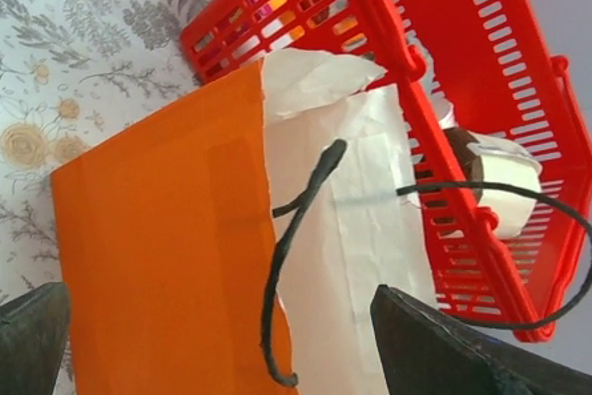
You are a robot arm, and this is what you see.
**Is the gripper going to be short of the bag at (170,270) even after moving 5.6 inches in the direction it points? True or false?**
false

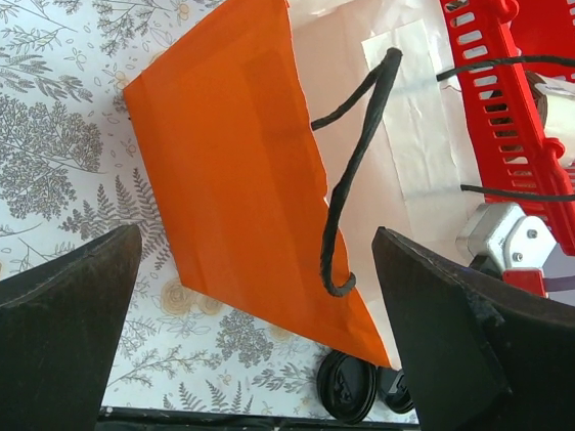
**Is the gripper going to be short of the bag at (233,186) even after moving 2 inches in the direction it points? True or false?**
true

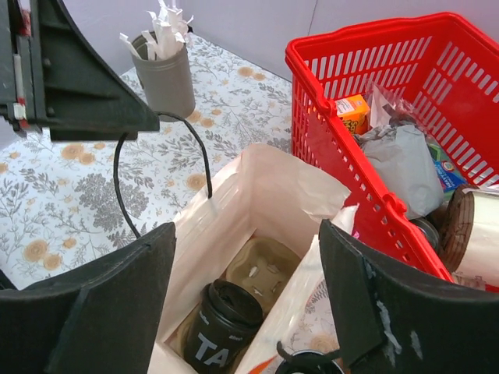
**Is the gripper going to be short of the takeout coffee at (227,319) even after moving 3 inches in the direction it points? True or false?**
false

